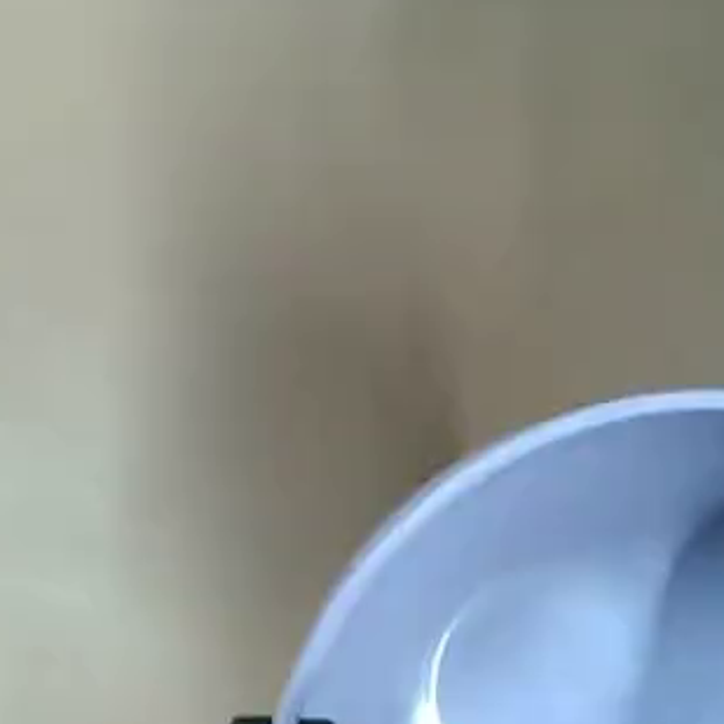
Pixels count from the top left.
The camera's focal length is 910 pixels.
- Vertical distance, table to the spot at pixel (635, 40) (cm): 0.0
